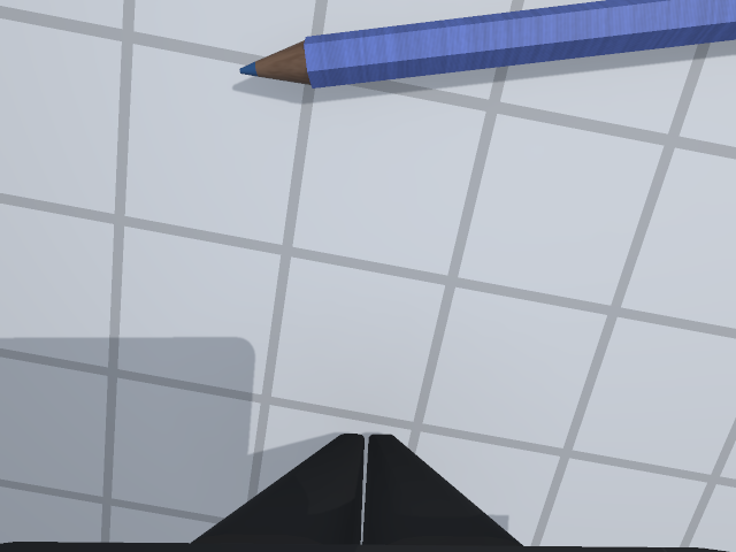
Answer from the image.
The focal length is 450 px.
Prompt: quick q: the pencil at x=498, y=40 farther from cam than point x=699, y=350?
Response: no

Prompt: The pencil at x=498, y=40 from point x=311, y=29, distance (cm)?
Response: 3.5 cm

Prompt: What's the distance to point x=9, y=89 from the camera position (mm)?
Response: 89 mm

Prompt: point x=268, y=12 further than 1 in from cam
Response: yes

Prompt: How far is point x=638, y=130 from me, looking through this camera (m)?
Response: 0.087 m

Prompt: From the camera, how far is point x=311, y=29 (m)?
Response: 0.085 m

